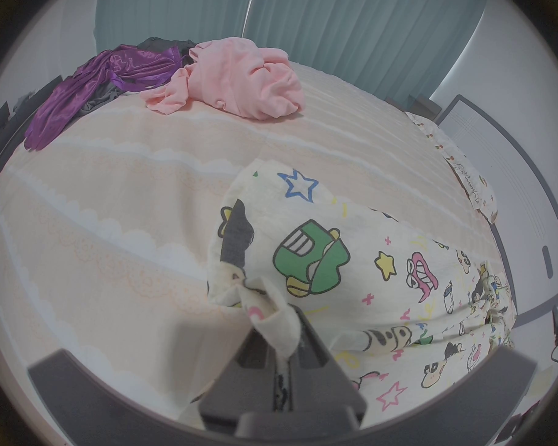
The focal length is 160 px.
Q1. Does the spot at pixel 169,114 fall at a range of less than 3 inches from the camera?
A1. No.

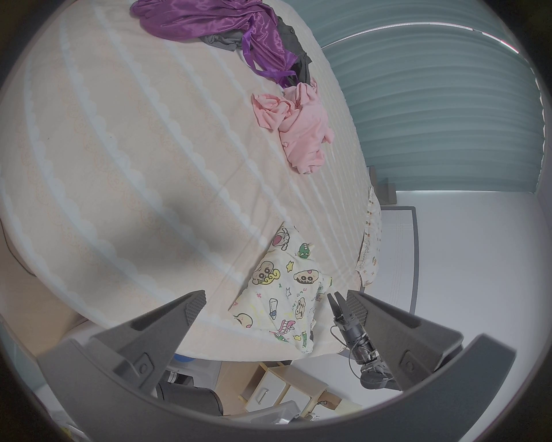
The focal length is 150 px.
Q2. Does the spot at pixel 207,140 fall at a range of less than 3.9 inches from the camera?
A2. No.

